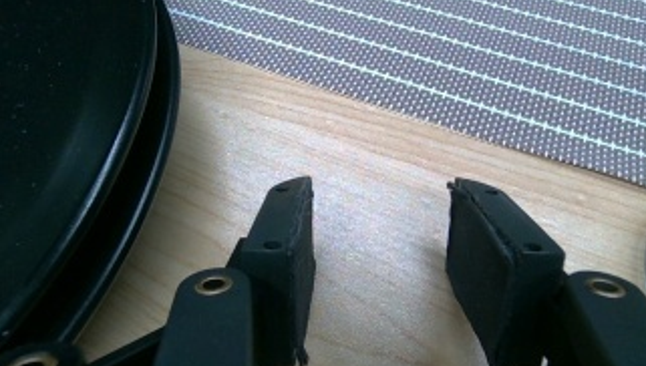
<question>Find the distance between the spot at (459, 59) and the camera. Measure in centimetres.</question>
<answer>14.8</answer>
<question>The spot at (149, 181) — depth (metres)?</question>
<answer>0.093</answer>
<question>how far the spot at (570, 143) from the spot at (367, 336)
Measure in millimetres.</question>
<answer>85</answer>
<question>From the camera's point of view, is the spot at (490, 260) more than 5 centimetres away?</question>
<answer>Yes</answer>
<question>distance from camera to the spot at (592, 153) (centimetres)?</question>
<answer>12.6</answer>
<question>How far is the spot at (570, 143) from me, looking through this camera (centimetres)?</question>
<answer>12.8</answer>
